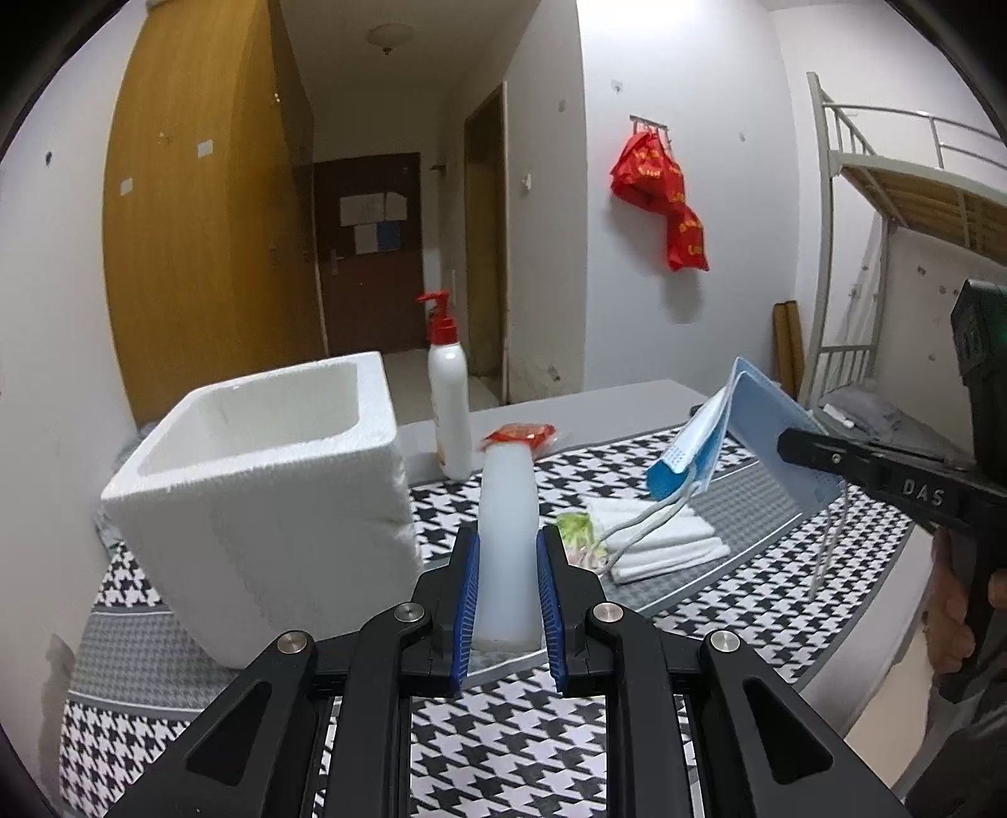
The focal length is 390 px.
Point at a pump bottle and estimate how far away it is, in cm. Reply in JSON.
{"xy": [450, 409], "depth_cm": 38.2}
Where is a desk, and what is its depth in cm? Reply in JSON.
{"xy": [743, 605], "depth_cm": 24.8}
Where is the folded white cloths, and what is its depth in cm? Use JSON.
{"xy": [655, 548], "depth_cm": 30.4}
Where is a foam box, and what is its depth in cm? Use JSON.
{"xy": [271, 504], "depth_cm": 15.4}
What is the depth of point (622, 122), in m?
1.073
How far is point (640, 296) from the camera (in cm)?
143.6
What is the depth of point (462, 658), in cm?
7.4
